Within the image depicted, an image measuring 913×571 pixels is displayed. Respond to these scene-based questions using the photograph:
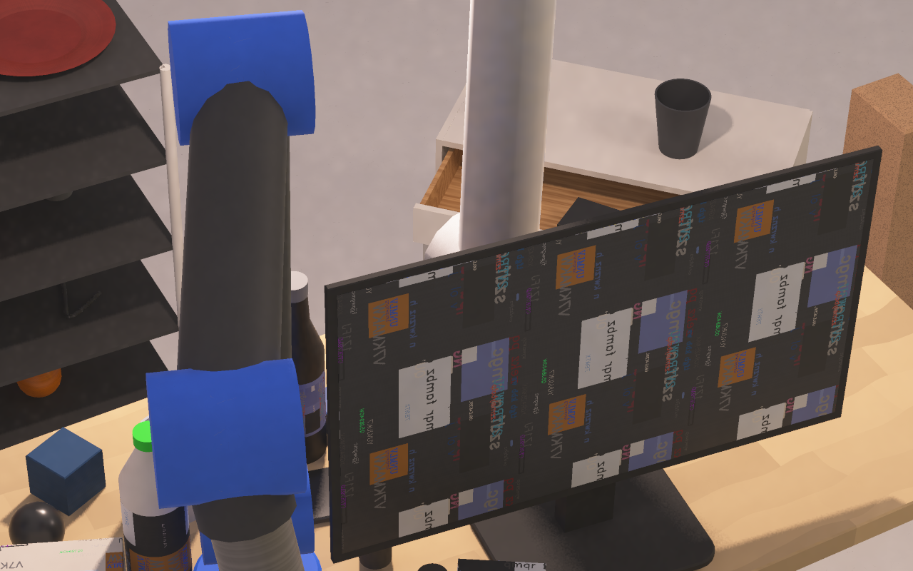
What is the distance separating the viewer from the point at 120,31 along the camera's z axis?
3.540m

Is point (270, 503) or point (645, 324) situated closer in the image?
point (270, 503)

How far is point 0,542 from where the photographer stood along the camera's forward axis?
258.6cm

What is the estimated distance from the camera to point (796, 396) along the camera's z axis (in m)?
2.592

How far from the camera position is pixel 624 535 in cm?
259.3

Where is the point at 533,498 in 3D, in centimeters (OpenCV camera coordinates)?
(7.8, 21.3, 252.7)

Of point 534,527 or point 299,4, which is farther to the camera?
point 299,4

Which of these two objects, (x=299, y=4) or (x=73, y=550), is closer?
(x=73, y=550)

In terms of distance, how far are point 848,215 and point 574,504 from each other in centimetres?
40.9

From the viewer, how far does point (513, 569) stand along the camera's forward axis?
2450 millimetres

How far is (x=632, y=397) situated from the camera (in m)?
2.492

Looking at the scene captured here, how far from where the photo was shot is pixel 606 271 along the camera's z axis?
7.772ft

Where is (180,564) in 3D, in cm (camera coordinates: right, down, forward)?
(-27.4, 27.7, 250.5)

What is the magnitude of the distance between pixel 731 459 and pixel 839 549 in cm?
15.3

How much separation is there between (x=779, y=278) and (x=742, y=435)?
205 millimetres

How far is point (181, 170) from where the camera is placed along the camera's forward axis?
4595 millimetres

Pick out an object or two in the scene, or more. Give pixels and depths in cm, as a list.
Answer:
- cube (65,471): 258.7 cm
- monitor (593,370): 244.5 cm

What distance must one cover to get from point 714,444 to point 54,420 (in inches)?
60.37
